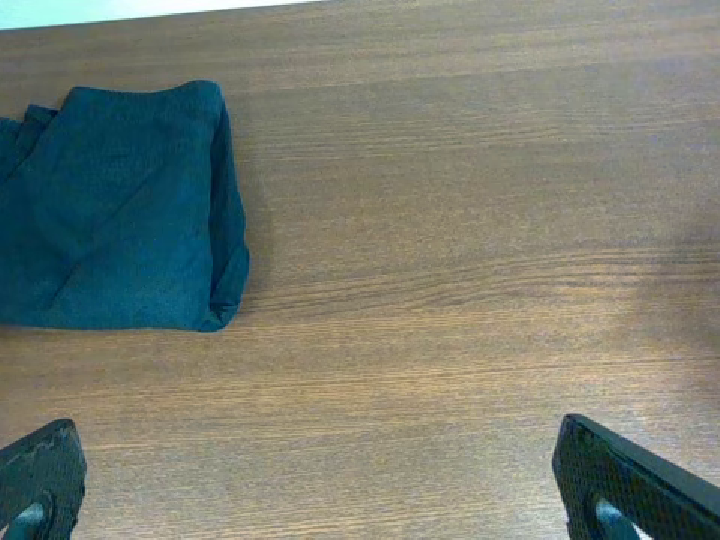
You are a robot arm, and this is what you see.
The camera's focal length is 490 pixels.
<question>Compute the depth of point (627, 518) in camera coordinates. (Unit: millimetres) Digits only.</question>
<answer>81</answer>
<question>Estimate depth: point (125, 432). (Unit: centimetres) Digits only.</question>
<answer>38.5</answer>
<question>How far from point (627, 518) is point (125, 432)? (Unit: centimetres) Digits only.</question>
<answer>39.6</answer>
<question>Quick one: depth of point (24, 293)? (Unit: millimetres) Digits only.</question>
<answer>390</answer>
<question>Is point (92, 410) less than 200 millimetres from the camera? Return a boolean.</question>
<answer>false</answer>
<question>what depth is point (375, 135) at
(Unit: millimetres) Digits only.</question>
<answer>522</answer>
